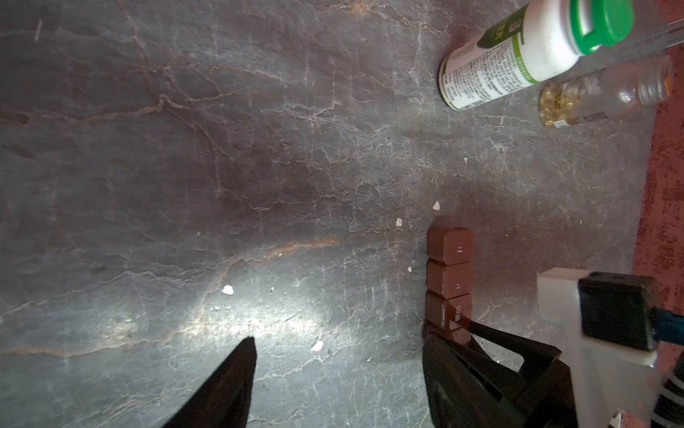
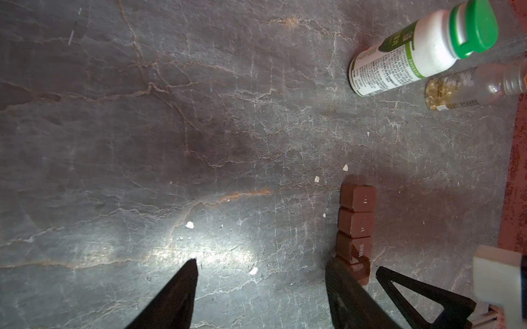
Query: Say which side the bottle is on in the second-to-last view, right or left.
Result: right
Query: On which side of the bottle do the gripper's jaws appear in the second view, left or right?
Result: left
